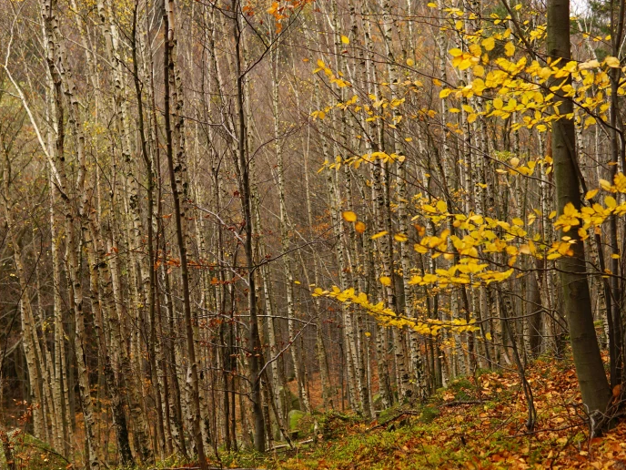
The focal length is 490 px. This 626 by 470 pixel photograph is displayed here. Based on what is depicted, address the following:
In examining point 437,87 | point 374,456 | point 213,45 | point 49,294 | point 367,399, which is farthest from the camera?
point 49,294

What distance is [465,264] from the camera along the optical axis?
104 inches

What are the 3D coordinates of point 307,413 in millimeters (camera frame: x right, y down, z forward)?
(-125, 4702, 12996)

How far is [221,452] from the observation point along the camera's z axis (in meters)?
6.44

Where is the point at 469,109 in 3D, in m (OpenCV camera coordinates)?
(0.92, -0.74, 2.86)

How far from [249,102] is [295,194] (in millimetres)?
8478

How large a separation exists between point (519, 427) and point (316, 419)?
534cm

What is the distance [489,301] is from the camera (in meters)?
7.82

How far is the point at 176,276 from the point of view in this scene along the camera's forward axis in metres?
11.4

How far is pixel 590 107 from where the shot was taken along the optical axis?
11.0ft

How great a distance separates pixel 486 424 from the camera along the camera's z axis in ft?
15.4

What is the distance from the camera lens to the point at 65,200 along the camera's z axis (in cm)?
540

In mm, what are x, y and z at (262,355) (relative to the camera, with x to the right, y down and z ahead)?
(-508, 1220, 4993)

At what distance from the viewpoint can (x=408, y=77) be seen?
7.12 metres

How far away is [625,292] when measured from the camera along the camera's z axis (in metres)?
3.50

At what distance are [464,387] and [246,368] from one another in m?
7.47

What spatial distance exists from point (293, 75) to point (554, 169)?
10202mm

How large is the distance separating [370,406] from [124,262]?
9.35 m

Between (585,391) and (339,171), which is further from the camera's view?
(339,171)

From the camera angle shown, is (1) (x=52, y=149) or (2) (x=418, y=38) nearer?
(1) (x=52, y=149)

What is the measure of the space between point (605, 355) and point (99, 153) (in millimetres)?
11120

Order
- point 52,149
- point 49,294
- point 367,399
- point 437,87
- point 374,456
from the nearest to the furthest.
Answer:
point 374,456 → point 367,399 → point 52,149 → point 437,87 → point 49,294

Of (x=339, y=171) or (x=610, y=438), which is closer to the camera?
(x=610, y=438)
